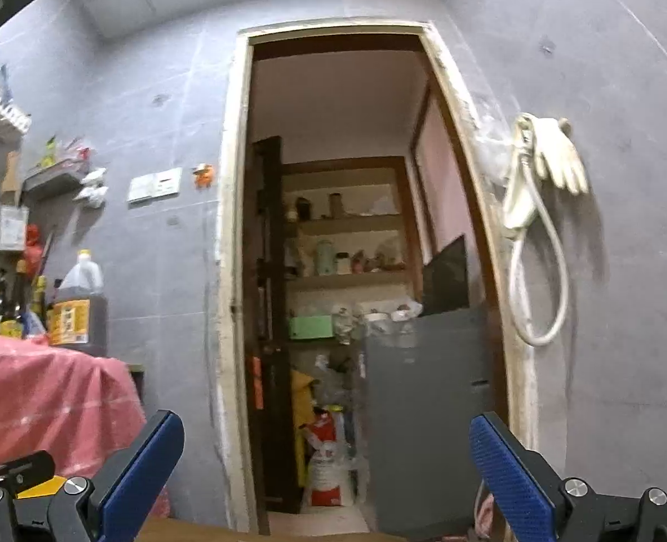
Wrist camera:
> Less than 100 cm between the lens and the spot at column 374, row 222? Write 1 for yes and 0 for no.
0
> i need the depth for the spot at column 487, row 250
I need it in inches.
34.2
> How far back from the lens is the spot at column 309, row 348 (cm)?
184.1
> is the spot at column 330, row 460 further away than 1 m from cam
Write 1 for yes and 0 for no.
1
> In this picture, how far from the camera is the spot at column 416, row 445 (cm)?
101.5
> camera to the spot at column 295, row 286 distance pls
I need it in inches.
83.3
